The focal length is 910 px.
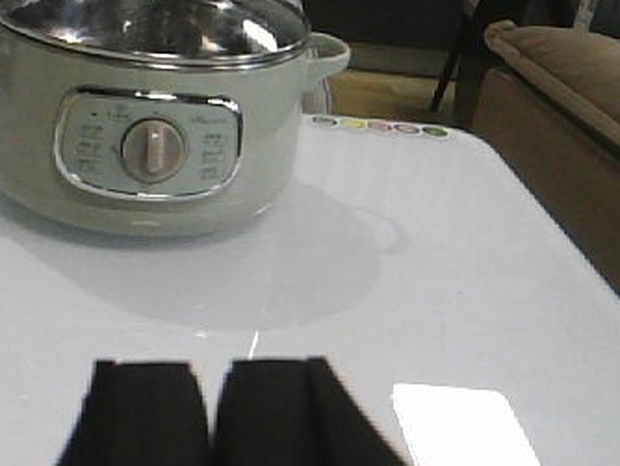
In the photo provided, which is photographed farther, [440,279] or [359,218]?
[359,218]

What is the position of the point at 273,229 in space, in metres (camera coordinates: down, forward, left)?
(-0.003, 0.688, 0.027)

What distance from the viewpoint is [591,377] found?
59.7cm

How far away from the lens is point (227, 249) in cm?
64.7

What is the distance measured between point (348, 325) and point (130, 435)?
1.628 feet

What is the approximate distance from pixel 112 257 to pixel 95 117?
0.10 meters

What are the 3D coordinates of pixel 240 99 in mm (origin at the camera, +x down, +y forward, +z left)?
(-87, 587, 45)

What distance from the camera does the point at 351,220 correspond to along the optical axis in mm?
725

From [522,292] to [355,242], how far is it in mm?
122

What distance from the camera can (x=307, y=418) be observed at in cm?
10.7

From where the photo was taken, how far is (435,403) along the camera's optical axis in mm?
540

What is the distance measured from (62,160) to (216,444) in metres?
0.49

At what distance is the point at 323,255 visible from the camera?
669 mm

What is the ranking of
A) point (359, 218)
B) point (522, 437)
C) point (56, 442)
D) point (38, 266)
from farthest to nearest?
1. point (359, 218)
2. point (38, 266)
3. point (522, 437)
4. point (56, 442)

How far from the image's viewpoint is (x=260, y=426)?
105 millimetres

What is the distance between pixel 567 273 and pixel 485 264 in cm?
6.2

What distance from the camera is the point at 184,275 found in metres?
0.61

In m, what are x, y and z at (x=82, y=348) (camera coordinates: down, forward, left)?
(0.066, 0.518, 0.130)

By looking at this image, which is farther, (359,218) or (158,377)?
(359,218)

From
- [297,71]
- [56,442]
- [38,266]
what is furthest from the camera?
[297,71]

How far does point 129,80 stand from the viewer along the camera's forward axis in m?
0.55

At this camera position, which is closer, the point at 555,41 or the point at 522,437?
the point at 522,437

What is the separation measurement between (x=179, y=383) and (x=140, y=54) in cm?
46.4
